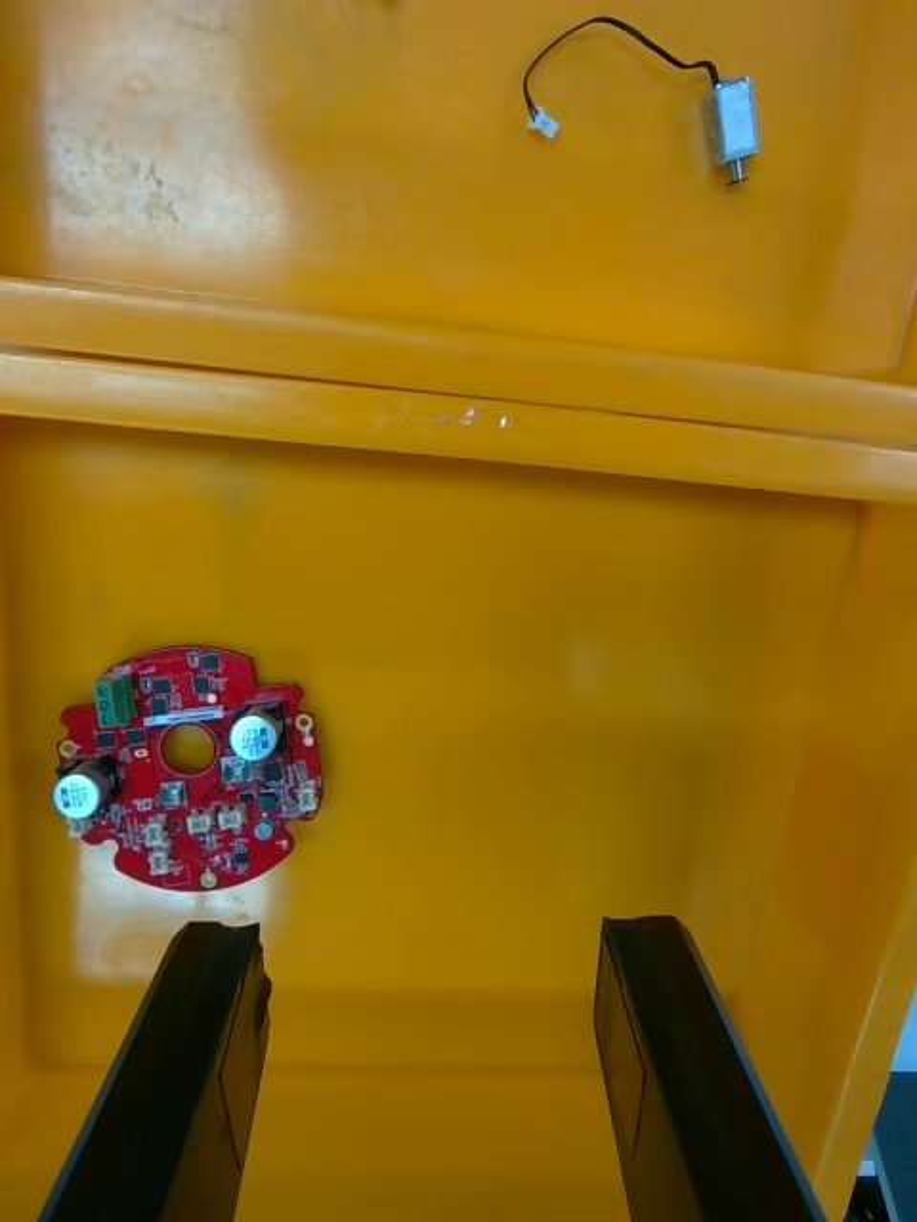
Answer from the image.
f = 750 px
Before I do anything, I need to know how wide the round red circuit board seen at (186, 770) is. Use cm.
approximately 9 cm
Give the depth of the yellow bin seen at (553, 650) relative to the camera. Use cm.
approximately 28 cm
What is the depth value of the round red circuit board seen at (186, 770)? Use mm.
approximately 270 mm
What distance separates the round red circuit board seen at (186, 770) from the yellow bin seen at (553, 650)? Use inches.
approximately 6 in
